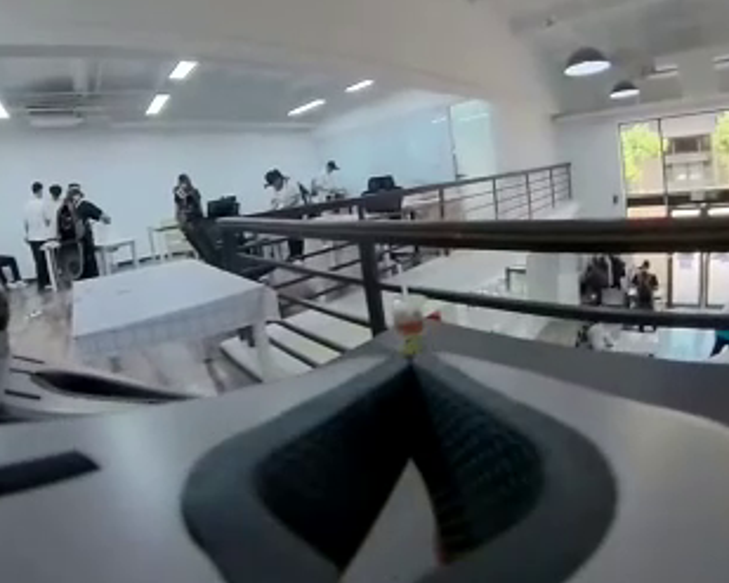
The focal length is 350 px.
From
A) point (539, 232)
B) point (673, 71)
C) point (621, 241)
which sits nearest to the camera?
point (621, 241)

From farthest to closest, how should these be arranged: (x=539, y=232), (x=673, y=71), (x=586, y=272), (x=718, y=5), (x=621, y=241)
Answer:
(x=586, y=272) → (x=673, y=71) → (x=718, y=5) → (x=539, y=232) → (x=621, y=241)

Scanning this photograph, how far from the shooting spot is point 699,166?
4.071 meters

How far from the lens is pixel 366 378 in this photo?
108mm

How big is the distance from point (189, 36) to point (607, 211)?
6672 mm

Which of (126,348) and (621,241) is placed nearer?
(621,241)

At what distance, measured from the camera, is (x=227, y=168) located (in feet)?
18.532

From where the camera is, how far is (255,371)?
2.298 meters

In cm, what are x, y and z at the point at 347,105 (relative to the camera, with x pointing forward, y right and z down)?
(541.2, -34.7, -306.8)

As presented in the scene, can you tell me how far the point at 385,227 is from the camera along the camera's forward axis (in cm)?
120.4

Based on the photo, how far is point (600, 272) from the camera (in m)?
5.886

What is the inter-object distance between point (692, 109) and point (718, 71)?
75.5cm

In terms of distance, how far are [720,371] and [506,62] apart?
17.584ft

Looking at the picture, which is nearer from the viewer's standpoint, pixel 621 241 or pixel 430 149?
pixel 621 241

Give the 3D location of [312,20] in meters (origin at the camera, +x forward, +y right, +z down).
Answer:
(2.355, -0.504, -2.164)

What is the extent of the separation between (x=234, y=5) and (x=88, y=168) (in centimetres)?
422.6

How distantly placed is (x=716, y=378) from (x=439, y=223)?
2.585 ft

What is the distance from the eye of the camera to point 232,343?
8.803ft

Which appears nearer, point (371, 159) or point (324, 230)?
point (324, 230)

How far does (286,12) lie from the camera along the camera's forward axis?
7.223ft

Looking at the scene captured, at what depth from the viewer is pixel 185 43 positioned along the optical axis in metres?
1.836

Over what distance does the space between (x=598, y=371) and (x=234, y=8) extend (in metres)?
2.873

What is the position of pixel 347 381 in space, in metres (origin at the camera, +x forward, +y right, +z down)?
(0.104, -0.005, 0.025)
